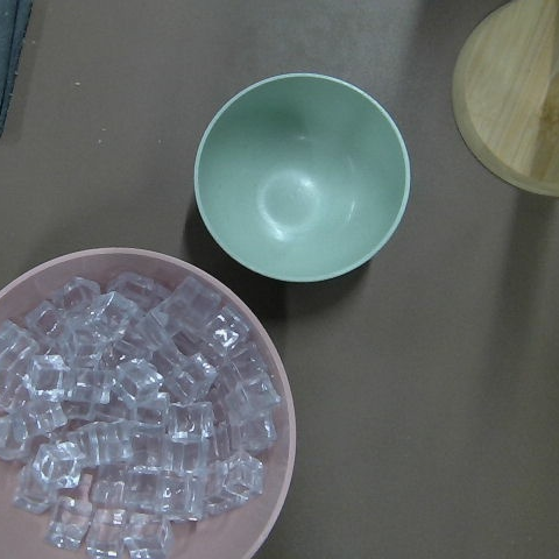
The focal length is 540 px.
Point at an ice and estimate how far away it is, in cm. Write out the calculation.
Pixel: (70, 517)
Edges: (52, 518), (87, 529)
Size in pixels = √((87 - 52)² + (529 - 518)²) = 37 px
Actual size ≈ 2.3 cm
Distance from the camera = focal length · actual size / size in pixels = 540 · 2.3 / 37 = 33.6 cm
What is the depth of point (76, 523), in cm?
33.2
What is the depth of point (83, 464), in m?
0.334
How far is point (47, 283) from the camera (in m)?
0.317
